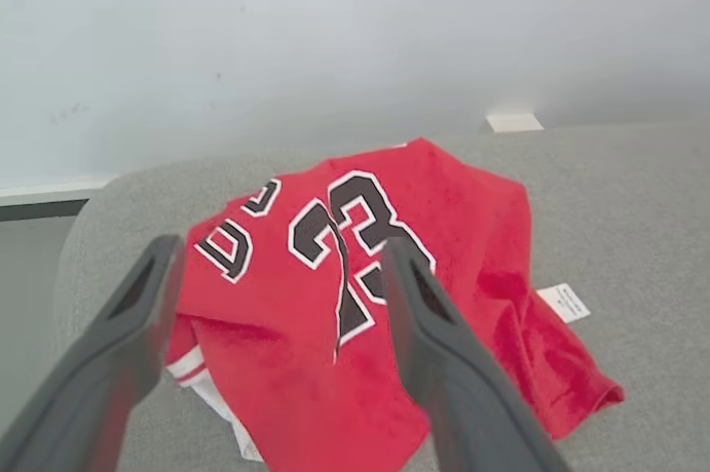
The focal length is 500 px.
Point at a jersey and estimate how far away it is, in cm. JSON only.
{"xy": [282, 350], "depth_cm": 20.8}
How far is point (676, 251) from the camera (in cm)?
35.4
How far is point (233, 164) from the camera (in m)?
0.397
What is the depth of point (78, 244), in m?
0.361
